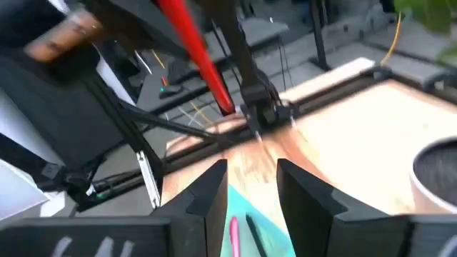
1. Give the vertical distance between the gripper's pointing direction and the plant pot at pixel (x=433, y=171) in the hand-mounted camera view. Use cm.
down 9.7 centimeters
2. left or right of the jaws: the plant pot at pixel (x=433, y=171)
right
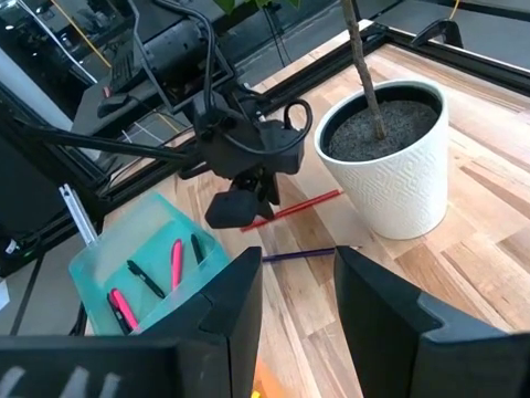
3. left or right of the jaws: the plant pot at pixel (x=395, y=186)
right
